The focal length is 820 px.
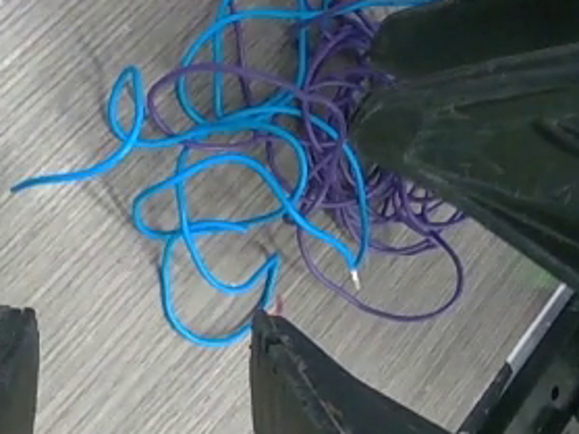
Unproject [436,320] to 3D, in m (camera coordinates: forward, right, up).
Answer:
(0.322, 0.055, -0.040)

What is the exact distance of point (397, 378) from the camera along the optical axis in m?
0.311

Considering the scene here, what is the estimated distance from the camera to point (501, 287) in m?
0.347

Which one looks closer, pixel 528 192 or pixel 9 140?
pixel 528 192

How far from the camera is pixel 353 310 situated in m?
0.289

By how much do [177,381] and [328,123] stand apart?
0.093 metres

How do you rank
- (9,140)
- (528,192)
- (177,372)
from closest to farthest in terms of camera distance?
(528,192), (9,140), (177,372)

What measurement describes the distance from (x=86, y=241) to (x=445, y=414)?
181mm

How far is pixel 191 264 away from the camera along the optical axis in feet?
0.784

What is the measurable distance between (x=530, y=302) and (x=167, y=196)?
0.194m

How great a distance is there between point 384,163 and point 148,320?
93 mm

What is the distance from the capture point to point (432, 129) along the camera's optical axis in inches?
6.55

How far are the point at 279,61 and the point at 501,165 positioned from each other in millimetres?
100

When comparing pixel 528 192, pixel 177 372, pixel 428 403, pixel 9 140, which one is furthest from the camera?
pixel 428 403

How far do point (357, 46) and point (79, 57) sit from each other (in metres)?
0.098

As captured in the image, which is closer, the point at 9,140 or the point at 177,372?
the point at 9,140

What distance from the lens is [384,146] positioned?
0.561 feet

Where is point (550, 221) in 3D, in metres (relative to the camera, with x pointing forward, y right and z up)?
(0.173, 0.051, -0.001)

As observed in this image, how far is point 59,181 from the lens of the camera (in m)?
0.206

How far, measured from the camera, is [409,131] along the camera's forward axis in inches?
6.60

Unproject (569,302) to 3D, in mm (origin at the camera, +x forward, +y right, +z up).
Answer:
(380, 121, -38)

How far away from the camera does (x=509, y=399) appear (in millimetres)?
357

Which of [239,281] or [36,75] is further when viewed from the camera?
[239,281]
